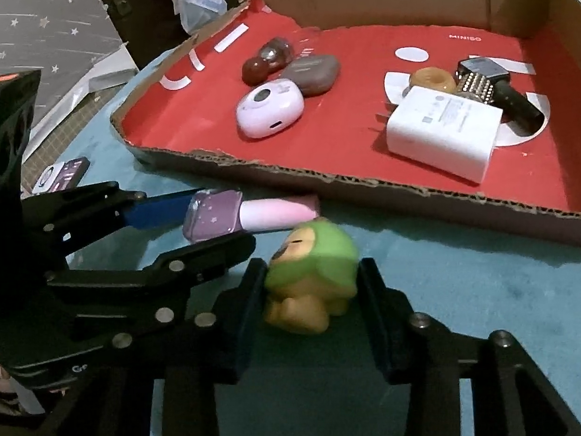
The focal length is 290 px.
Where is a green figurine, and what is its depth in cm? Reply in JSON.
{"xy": [310, 279], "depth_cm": 9.8}
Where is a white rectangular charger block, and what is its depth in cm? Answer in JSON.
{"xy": [444, 130], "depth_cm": 13.2}
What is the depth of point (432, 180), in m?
0.146
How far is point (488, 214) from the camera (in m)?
0.097
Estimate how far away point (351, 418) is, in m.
0.088
